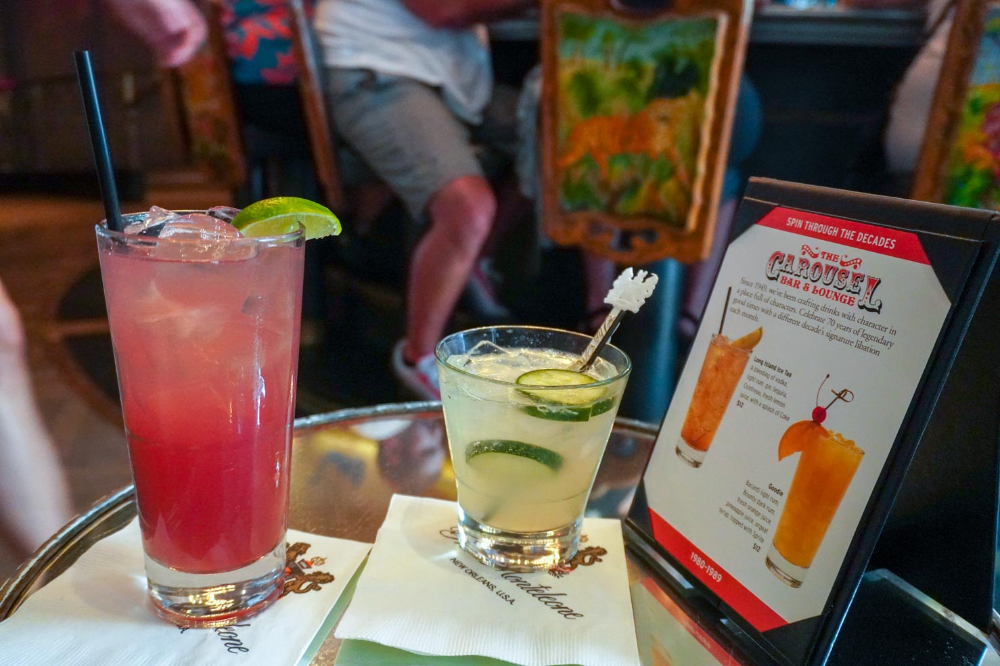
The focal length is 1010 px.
Operator: What's the depth to the cucumber slice at pixel (514, 451) in millimetres? Answer in JSON.
Robot: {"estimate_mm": 457}
Operator: How far from the camera would you say the drink menu card at pixel (790, 407) is in millimetres? Answer in JSON.
Robot: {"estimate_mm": 422}
Operator: Quick one: depth of the lime slice in drink at pixel (286, 218) in millimetres? Answer in JSON.
Robot: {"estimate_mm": 410}
Operator: If I'm looking through this camera, how far away is the ice cube at pixel (199, 228) in millimetres? Answer in JSON.
Robot: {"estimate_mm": 400}
Operator: In this picture, how far from the camera is the black drinking straw at pixel (99, 141) in millimetres? Answer in JSON.
Robot: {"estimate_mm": 396}
